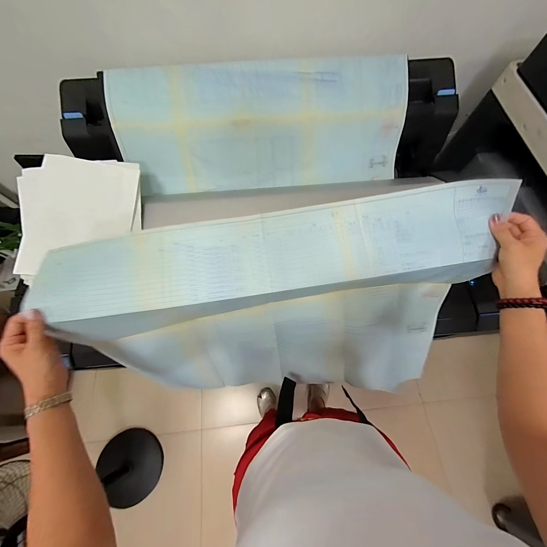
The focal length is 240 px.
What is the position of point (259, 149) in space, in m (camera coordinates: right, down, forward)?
(-0.041, -0.369, 0.730)

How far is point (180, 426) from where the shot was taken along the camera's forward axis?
1344mm

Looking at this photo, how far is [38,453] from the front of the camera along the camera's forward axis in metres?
0.340

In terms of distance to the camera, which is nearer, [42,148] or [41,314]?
[41,314]

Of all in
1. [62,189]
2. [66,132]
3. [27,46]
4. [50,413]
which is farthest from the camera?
[27,46]

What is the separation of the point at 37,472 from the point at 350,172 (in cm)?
93.4

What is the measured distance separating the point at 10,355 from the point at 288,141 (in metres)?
0.769

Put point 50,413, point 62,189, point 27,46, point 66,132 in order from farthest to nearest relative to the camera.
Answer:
point 27,46 → point 66,132 → point 62,189 → point 50,413

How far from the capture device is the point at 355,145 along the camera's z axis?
74.8 cm

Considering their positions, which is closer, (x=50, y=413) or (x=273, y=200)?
(x=50, y=413)

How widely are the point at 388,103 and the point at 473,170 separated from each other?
1.838ft

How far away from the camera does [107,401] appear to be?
134.4 centimetres

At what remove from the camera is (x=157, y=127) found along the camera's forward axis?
68.3cm

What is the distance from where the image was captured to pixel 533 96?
0.731 m

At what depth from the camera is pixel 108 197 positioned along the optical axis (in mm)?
618

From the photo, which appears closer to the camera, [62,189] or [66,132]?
[62,189]

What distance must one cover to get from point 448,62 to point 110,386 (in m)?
2.010

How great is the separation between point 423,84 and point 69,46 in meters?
1.581

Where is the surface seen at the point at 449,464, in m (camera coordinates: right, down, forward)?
(0.879, 0.953, 1.218)

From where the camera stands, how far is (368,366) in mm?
653

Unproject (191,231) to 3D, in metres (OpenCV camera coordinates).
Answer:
(-0.149, -0.076, 0.441)

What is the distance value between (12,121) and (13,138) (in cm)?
7.3

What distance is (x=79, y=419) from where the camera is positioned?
131.7 centimetres
